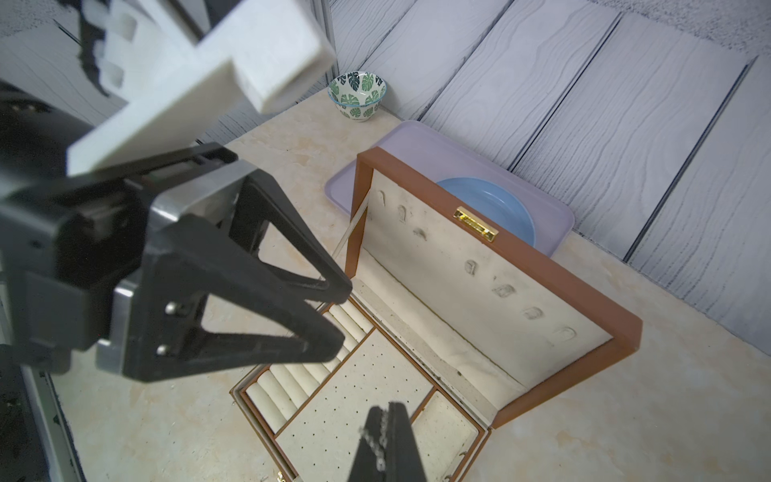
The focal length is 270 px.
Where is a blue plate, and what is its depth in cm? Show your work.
Position in the image: (480, 195)
Edges: (453, 178), (534, 227)
Apparent span = √((534 − 453)² + (227 − 178)²) = 95 px
True span ≈ 15.3 cm
Depth = focal length × true span / apparent span = 270 × 15.3 / 95 = 43.5 cm
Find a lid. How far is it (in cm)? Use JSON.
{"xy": [520, 323], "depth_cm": 21.5}
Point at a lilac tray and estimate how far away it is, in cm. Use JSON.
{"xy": [413, 143], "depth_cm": 55.1}
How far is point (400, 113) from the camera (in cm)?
61.1
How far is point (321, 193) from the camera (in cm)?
49.5
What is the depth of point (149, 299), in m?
0.085
